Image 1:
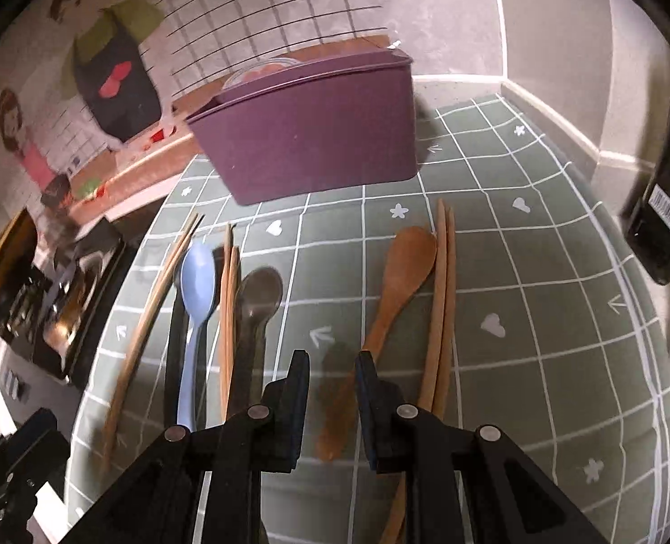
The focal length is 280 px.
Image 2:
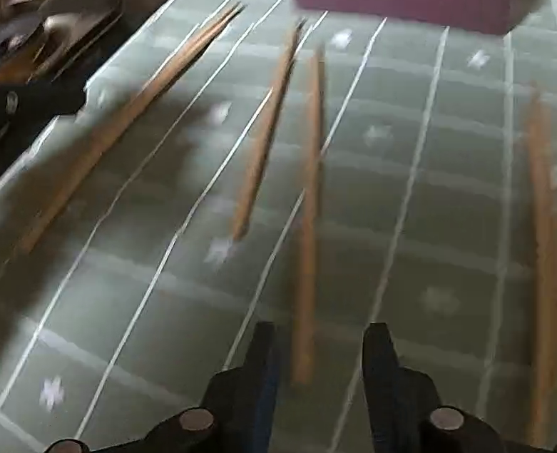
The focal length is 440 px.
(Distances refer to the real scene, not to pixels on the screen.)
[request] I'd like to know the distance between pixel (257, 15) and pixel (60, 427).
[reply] ~332 mm
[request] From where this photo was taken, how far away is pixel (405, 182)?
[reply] ~212 mm
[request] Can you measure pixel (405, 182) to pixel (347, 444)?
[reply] ~128 mm
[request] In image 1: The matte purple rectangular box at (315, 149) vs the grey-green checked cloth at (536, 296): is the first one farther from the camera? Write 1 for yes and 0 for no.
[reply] 1
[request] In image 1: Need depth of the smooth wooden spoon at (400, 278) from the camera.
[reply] ~162 mm
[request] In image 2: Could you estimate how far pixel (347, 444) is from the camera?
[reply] ~143 mm
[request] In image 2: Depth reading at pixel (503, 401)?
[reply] ~141 mm
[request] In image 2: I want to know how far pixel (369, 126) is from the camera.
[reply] ~240 mm
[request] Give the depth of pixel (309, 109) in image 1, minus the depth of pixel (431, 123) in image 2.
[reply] -57 mm
